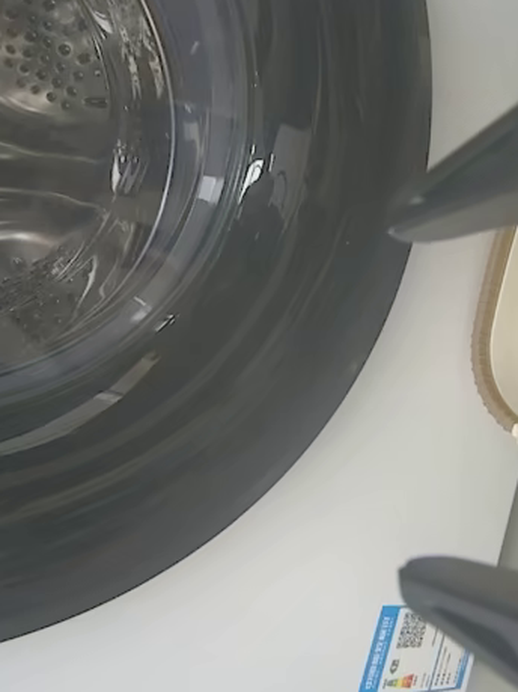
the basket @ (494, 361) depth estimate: 46.3 centimetres.
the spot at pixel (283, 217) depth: 39.2 centimetres.
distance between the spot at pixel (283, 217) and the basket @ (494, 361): 17.3 centimetres.
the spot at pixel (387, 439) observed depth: 47.0 centimetres.
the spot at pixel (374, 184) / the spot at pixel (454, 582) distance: 33.9 centimetres.
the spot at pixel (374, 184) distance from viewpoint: 40.2 centimetres.
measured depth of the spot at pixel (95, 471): 35.4 centimetres.
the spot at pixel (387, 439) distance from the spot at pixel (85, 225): 22.3 centimetres.
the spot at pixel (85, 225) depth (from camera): 40.4 centimetres.
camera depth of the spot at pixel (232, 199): 40.2 centimetres.
